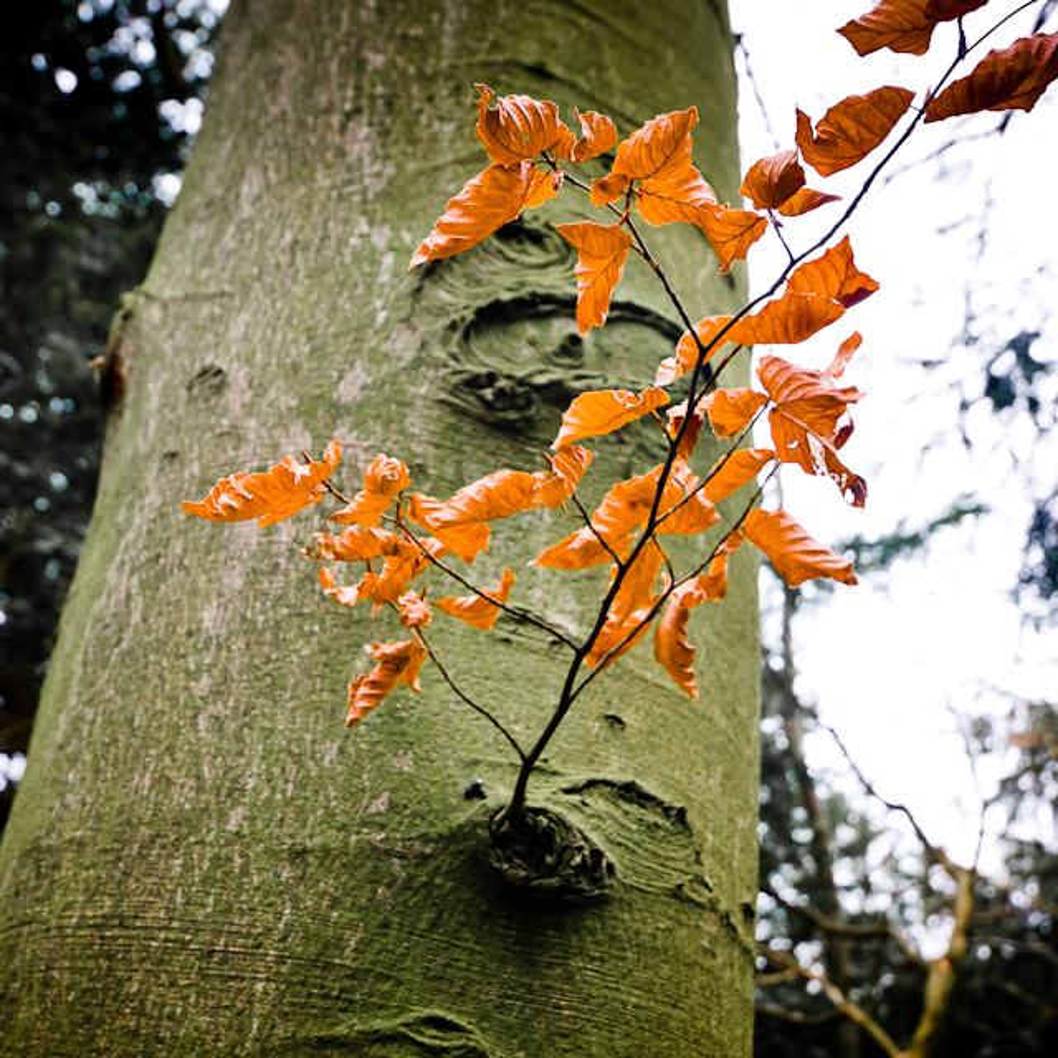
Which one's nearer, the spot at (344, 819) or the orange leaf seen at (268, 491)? The orange leaf seen at (268, 491)
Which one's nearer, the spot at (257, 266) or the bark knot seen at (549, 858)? The bark knot seen at (549, 858)
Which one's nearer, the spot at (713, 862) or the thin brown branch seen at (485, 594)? The thin brown branch seen at (485, 594)
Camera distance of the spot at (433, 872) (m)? 0.557 m
